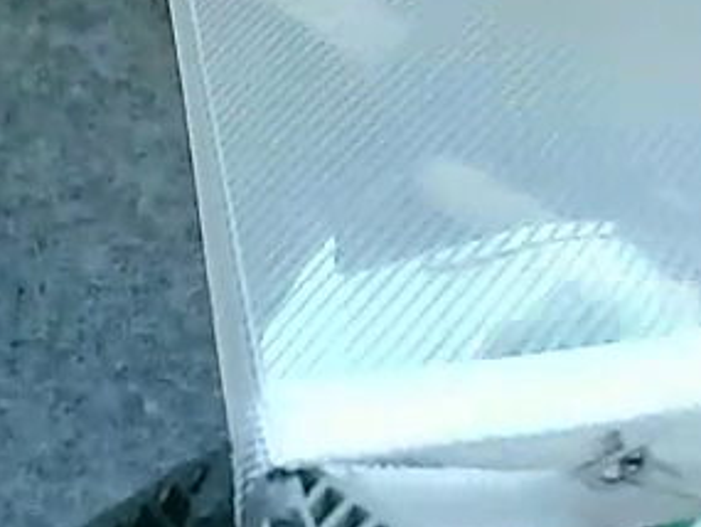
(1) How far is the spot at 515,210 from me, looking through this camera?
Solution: 8.6 inches
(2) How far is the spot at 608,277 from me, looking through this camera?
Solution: 8.3 inches
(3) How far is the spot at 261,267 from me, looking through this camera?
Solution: 8.2 inches
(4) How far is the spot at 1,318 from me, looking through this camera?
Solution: 8.6 inches
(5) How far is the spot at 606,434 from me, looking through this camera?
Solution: 5.1 inches
